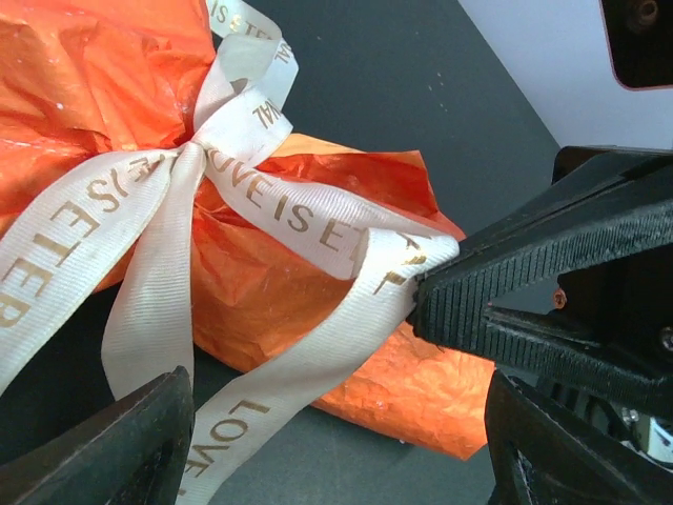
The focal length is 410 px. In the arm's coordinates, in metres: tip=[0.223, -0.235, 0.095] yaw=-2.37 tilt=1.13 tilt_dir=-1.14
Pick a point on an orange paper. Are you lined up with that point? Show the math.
Orange paper: pixel (101, 78)
Going straight down, the gripper lands at: (326, 403)
Error right in the image ≈ -0.073 m
Error up in the image ≈ 0.079 m
Image right, in the arm's axes = (cos(yaw), sin(yaw)) = (cos(-2.37), sin(-2.37)) = (-0.717, -0.697)
Image up, in the arm's axes = (-sin(yaw), cos(yaw)) = (0.697, -0.717)
Move = error right × image right + error up × image up = -0.073 × (-0.717, -0.697) + 0.079 × (0.697, -0.717) = (0.107, -0.006) m
New position = tip + move = (0.223, -0.235) + (0.107, -0.006) = (0.330, -0.241) m
Distance to move = √(0.107² + (-0.006)²) = 0.107 m
Lined up (within 0.02 m)? 0.107 ≥ 0.02, so no
